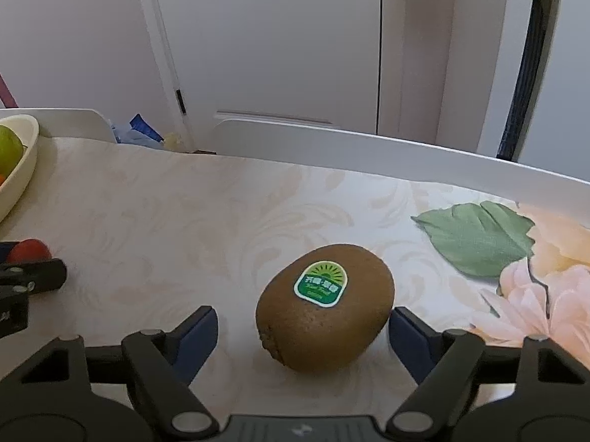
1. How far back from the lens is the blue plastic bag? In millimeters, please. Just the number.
993
